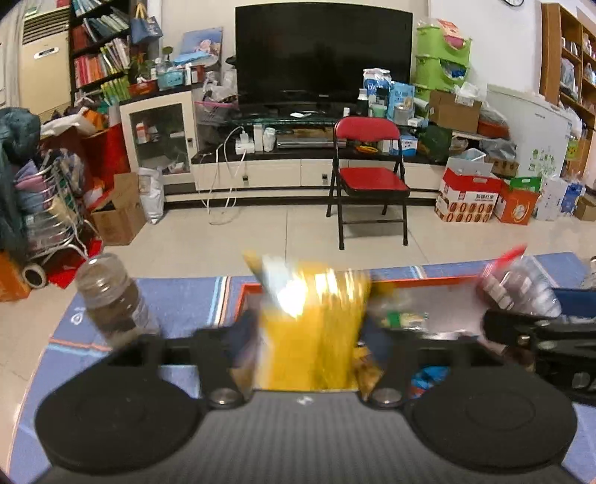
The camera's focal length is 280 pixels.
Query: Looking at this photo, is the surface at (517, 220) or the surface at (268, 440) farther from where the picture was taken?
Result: the surface at (517, 220)
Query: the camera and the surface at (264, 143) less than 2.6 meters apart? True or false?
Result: true
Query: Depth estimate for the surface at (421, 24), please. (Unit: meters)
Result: about 1.27 meters
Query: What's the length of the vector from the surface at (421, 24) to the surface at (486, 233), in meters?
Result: about 1.42 meters
